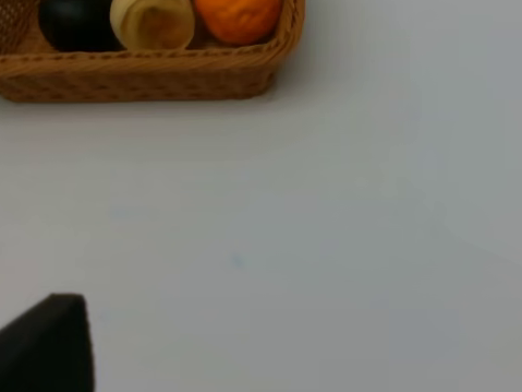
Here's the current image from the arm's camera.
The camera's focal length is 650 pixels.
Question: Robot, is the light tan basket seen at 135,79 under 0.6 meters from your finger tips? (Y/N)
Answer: Y.

